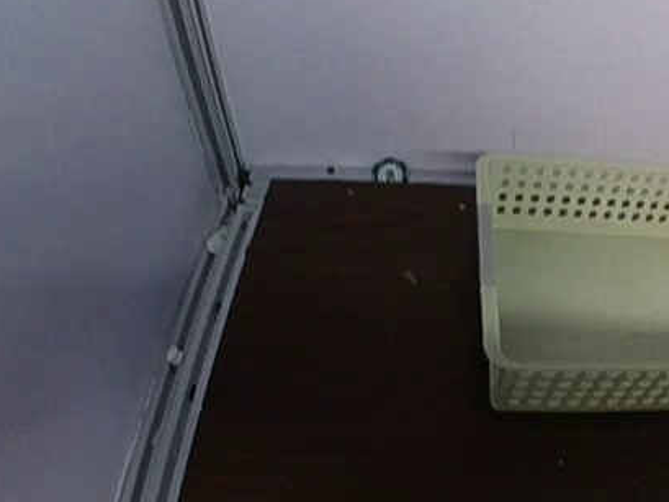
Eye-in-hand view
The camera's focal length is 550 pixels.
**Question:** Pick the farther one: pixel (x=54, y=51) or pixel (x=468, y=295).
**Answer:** Pixel (x=468, y=295), by depth.

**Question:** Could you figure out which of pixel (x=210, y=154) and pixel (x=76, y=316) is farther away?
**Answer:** Pixel (x=210, y=154) is further.

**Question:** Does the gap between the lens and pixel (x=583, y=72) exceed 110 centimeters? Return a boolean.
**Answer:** False

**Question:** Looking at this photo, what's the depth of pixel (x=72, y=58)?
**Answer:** About 34.6 centimeters from the camera.

